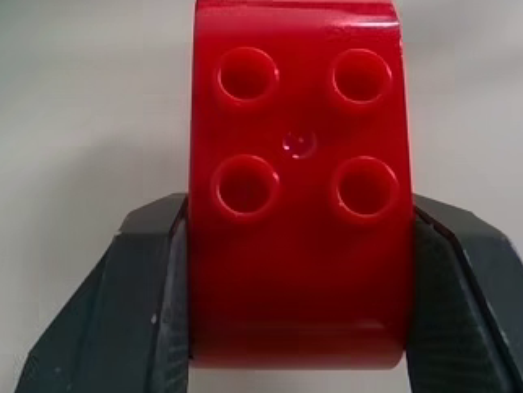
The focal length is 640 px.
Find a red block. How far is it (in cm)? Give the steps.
Location: (299, 148)
Endpoints: (190, 181), (410, 181)
Apparent size = 410 − 190 = 220 px
Physical size ≈ 3.0 cm
Depth = focal length × physical size / apparent size = 640 × 3.0 / 220 = 8.7 cm
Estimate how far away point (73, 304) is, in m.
0.07
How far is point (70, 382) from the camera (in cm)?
6.4
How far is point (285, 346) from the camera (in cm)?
8.8
